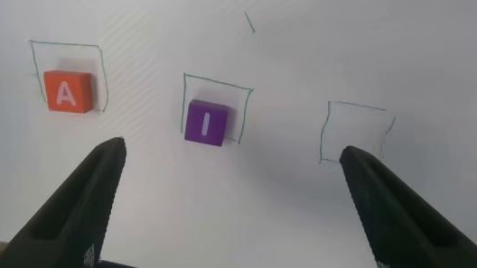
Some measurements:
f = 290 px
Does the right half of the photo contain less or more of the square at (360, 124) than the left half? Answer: more
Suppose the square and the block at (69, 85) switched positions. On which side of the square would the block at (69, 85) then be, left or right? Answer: right
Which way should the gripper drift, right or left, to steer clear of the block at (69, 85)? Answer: right
